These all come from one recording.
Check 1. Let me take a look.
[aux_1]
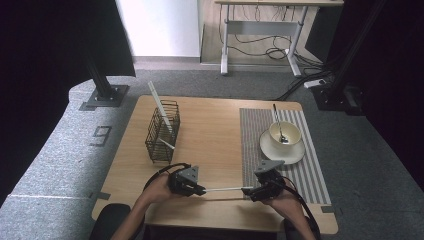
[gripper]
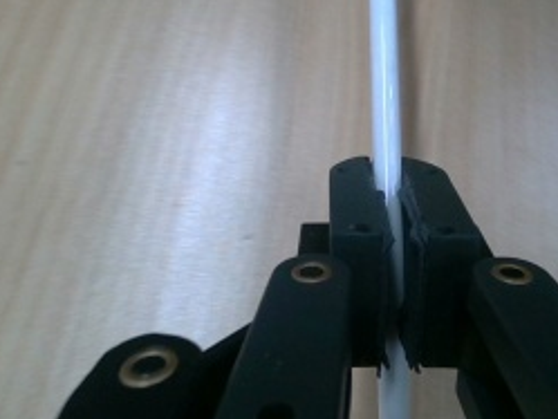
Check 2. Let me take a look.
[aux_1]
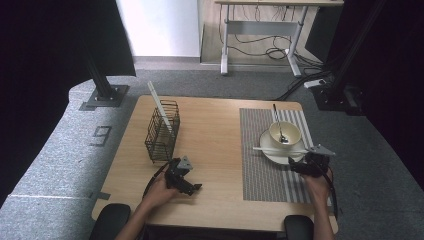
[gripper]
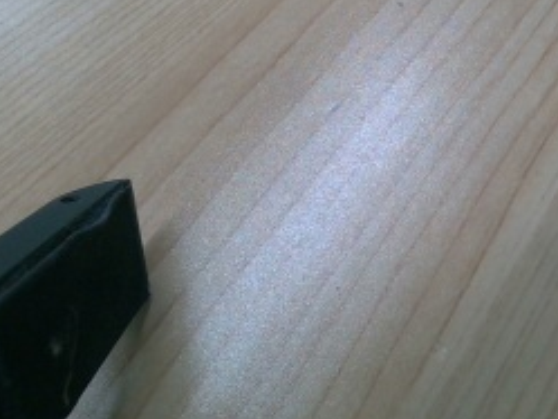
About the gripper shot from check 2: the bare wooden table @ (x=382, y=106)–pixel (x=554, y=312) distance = 2 inches
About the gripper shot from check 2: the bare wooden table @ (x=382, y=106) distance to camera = 4 inches
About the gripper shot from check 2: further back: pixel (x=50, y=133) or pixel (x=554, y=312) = Pixel (x=50, y=133)
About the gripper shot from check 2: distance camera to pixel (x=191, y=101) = 5 inches
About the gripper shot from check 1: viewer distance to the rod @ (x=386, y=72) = 4 inches
